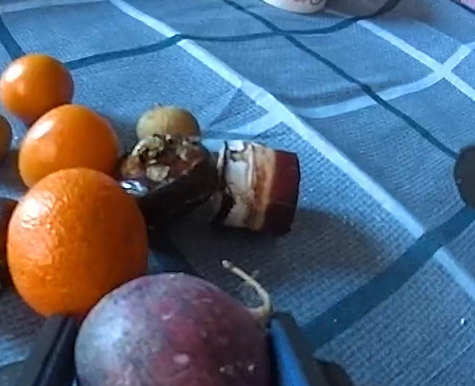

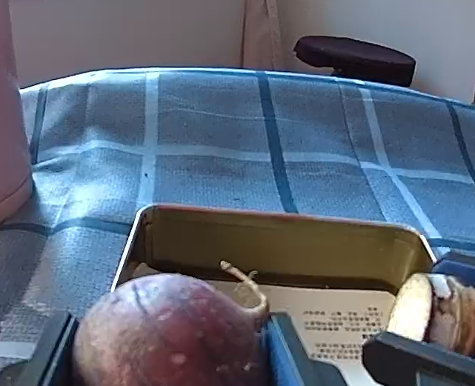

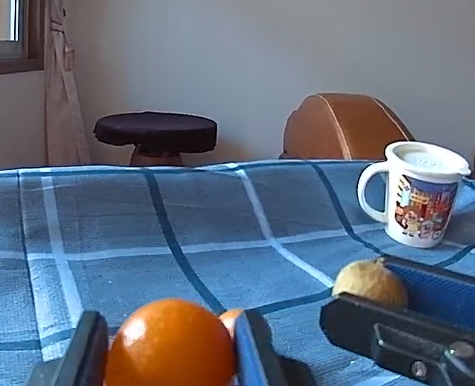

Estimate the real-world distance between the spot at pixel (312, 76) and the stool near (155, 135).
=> About 38.9in
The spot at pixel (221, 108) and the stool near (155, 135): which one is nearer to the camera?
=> The stool near (155, 135)
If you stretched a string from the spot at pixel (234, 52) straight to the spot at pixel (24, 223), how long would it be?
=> About 88.4in
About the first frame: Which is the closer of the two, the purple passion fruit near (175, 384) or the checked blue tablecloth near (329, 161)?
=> The purple passion fruit
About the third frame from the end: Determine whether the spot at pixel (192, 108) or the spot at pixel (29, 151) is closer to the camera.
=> The spot at pixel (29, 151)
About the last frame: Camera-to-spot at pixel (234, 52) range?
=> About 96.7in
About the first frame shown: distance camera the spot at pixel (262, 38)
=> About 13.4in
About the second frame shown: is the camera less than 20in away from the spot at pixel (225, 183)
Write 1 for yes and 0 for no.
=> 1
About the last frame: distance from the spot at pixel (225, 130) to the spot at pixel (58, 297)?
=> About 91.4in
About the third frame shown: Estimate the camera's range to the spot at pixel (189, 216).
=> About 17.3in
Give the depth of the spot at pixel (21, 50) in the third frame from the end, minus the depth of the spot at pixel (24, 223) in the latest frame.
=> -4.3in
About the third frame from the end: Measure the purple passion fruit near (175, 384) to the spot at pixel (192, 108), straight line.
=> About 7.1in
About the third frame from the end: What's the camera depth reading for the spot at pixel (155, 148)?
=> About 6.1in
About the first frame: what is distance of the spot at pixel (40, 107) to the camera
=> About 7.6in
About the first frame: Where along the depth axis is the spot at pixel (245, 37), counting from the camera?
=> About 13.2in
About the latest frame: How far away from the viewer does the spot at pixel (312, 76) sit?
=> About 97.7in
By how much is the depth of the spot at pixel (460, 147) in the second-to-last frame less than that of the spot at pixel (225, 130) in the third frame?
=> 85.0in
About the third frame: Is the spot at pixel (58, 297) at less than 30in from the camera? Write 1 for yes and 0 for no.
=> 1
